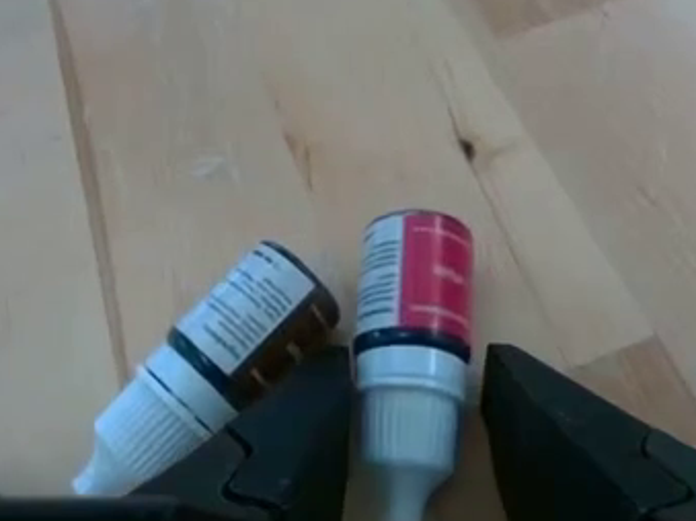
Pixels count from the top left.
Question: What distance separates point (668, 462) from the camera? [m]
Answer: Maybe 0.065 m.

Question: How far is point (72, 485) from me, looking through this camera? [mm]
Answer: I'd estimate 101 mm.

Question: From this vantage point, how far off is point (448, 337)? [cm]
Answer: 9.8 cm, roughly.

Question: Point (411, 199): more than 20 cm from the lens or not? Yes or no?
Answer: no

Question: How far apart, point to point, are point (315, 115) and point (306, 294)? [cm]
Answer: 5.3 cm or so.

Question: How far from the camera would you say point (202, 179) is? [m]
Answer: Looks like 0.138 m.

